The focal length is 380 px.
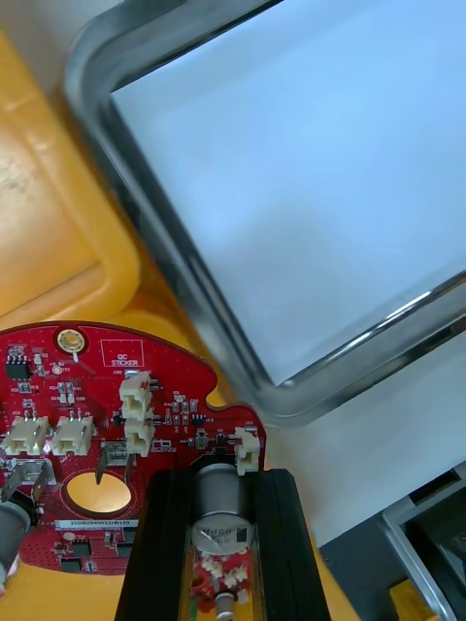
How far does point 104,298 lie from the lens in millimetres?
175

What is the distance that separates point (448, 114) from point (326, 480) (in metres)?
0.287

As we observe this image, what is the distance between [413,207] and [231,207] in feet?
0.419

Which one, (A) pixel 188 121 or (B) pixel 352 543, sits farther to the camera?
(B) pixel 352 543

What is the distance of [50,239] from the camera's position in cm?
22.5

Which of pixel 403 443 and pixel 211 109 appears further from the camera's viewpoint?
pixel 403 443

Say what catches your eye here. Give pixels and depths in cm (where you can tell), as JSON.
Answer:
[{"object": "yellow bin", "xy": [58, 243], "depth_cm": 22.6}, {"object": "red board", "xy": [107, 417]}, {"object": "tray", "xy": [175, 262], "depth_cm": 22.5}, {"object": "silver cylinder", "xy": [221, 505]}]

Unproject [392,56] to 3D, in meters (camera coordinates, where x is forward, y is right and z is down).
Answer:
(0.232, 0.104, -0.151)

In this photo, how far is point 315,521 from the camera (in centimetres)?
32.3

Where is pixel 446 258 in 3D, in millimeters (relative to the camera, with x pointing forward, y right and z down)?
(278, 163, -31)

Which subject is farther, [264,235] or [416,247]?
[416,247]

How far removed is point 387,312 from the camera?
282 millimetres

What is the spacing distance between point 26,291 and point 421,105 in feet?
0.903

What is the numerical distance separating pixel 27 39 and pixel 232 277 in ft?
0.563

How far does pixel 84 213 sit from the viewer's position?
163mm

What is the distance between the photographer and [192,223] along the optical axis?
23.6cm

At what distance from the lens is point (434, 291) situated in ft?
0.927

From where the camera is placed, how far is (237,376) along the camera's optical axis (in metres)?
0.247
